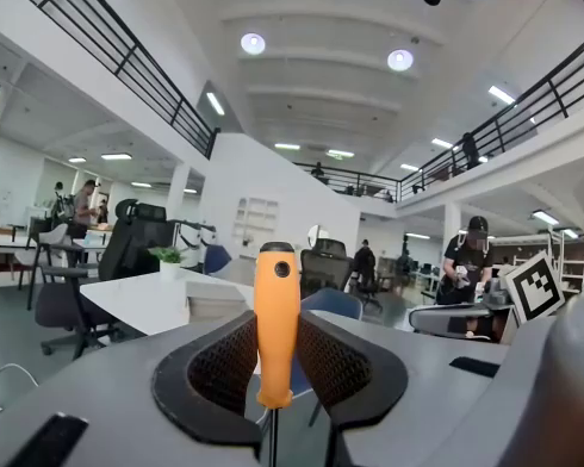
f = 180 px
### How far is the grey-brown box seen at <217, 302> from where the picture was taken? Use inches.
26in

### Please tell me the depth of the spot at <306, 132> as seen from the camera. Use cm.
665cm

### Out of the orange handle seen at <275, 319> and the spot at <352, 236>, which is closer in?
the orange handle seen at <275, 319>

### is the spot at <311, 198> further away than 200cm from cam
yes

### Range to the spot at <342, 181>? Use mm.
5836mm

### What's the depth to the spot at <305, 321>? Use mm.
95mm

